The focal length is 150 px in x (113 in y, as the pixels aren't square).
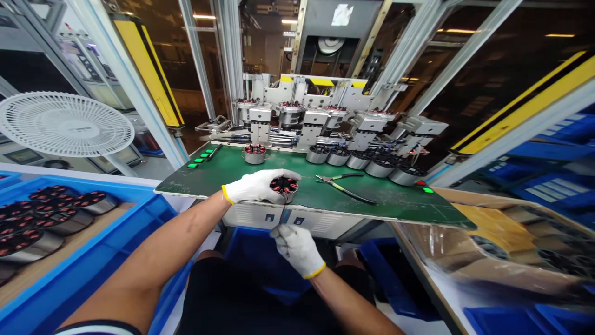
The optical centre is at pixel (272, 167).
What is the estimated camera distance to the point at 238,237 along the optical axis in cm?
91.7

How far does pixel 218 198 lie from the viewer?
10.51 inches

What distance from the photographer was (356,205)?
0.33m

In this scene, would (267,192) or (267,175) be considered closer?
(267,192)

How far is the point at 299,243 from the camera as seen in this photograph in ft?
0.96

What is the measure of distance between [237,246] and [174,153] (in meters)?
0.81

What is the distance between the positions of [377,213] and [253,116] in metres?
0.44

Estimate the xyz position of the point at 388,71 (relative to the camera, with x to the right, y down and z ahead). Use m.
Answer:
(0.644, -0.710, 0.809)

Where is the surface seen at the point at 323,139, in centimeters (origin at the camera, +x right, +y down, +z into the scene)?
(17.0, -12.3, 49.4)

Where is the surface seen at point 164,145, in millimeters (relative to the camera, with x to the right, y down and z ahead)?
(-352, -92, 473)

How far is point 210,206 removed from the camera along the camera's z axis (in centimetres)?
25.9

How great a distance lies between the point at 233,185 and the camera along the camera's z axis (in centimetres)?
28.3

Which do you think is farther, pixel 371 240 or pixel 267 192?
pixel 371 240

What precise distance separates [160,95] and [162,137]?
160 mm

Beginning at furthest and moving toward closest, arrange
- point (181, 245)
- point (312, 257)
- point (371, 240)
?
point (371, 240)
point (312, 257)
point (181, 245)

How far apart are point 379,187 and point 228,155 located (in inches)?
18.55

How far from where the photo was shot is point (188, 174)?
397 mm

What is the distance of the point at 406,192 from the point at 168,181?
0.62m

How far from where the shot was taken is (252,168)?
0.46 m

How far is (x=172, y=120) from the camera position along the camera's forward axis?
15.78 inches

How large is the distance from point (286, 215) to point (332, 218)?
8.92 inches

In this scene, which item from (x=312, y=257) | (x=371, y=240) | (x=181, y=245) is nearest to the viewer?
(x=181, y=245)
